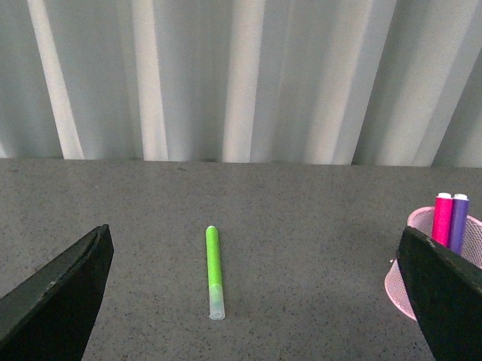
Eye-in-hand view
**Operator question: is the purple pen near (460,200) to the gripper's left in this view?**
No.

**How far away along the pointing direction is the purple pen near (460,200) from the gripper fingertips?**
~21.5 centimeters.

